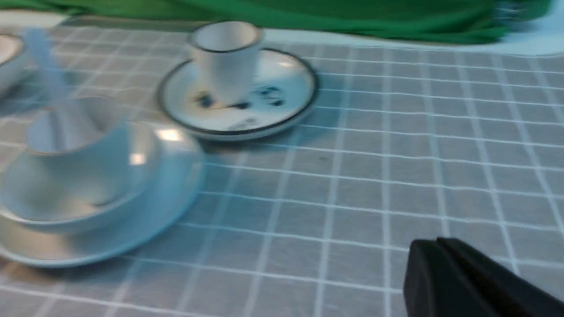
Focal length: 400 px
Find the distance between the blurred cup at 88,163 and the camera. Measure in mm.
Somewhere near 294 mm.
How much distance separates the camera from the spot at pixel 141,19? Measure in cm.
It's about 65.7 cm away.
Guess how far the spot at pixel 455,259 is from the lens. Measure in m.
Looks like 0.097 m.
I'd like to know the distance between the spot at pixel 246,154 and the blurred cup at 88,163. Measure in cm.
That's roughly 15.8 cm.
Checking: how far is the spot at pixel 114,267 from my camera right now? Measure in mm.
313 mm or so.
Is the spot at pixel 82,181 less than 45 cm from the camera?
yes
